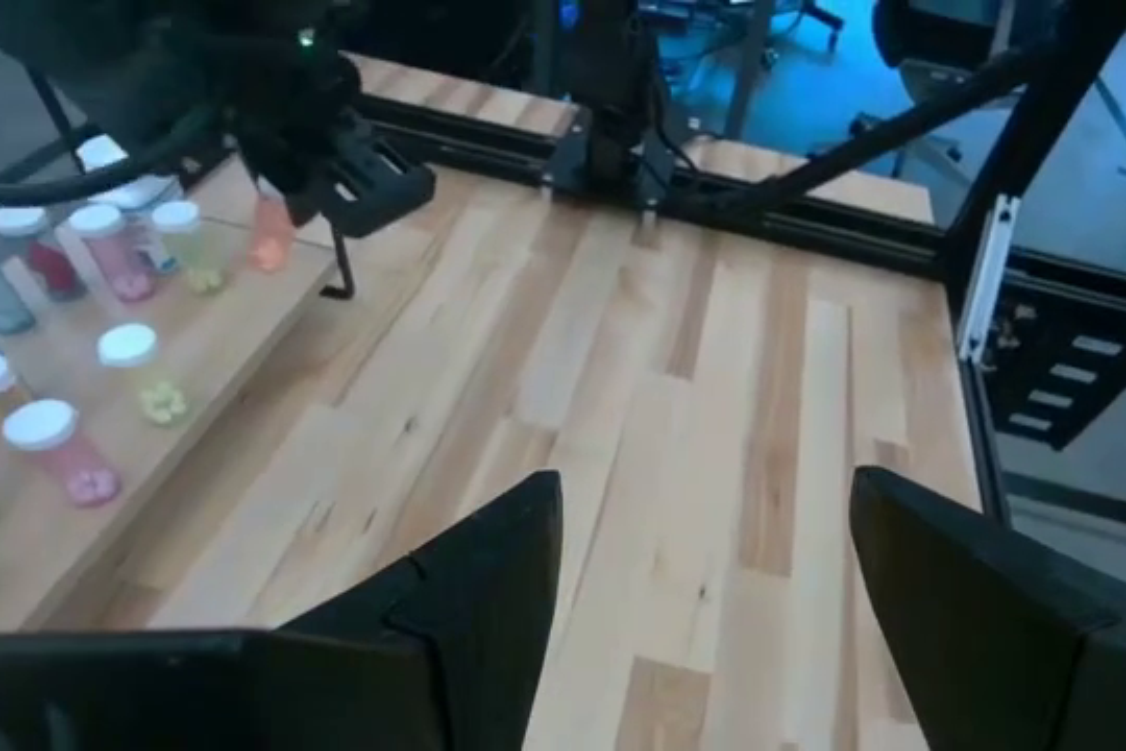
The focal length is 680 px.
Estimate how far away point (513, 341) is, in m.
0.548
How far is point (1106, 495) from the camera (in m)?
1.608
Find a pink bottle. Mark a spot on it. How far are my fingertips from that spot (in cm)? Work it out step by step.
Where the fingertips would meet: pixel (707, 500), depth ≈ 11.0 cm
Pink bottle: pixel (42, 434), depth ≈ 31.6 cm
Ahead = object depth − fingertip depth = 31.6 − 11.0 = 20.6 cm
Right of the fingertips ≈ -29.5 cm
Down from the fingertips ≈ 0.6 cm
Distance = √(ahead² + right² + down²) = √(20.6² + (-29.5)² + 0.6²) = 36.0 cm
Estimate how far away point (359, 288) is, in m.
0.563
